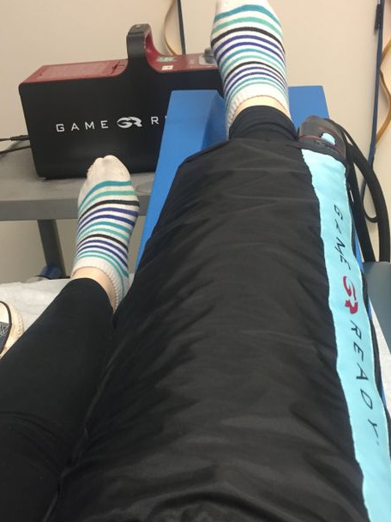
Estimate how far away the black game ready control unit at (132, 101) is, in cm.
109.7
